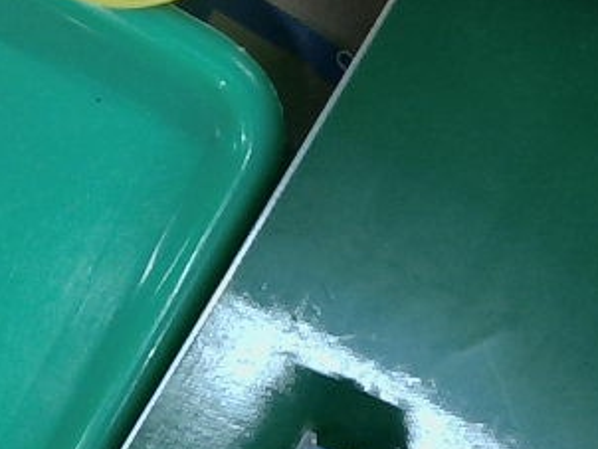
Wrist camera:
Tell me how far into the scene the point at (48, 50) sits, measured from the camera.
[A] 0.53 m
[B] 0.27 m
[C] 0.14 m
[B]
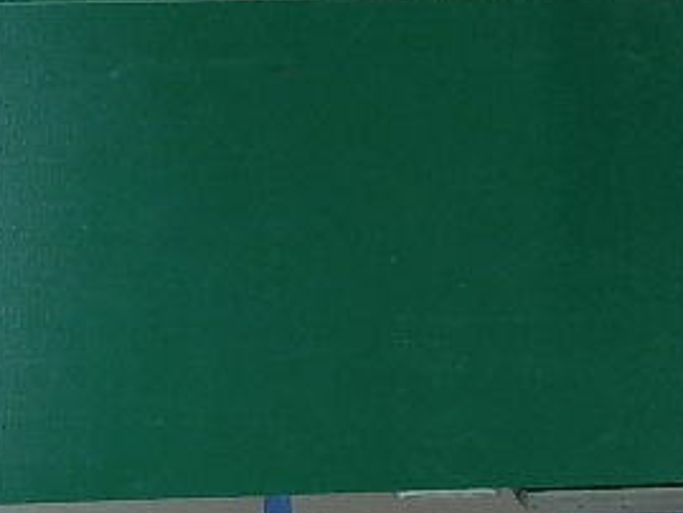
Tell me how far into the scene the point at (285, 217) sits, measured from the camera.
[A] 0.35 m
[B] 0.65 m
[A]
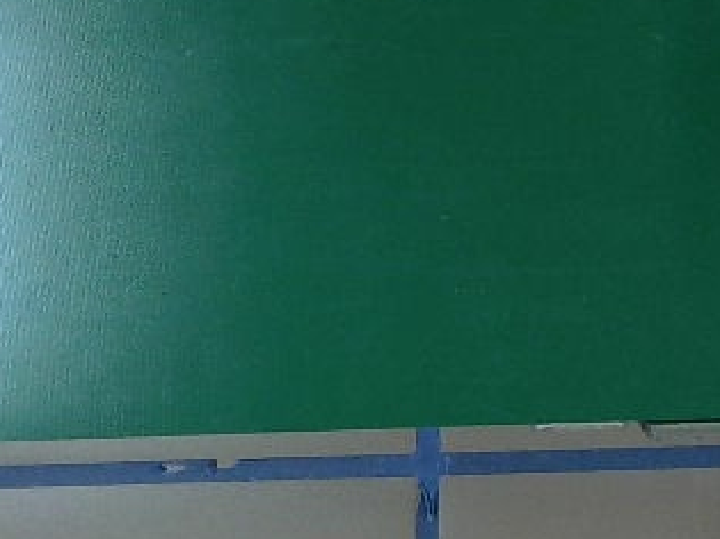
Tell me how far into the scene the point at (282, 222) sits, measured from the camera.
[A] 0.77 m
[B] 0.35 m
[B]
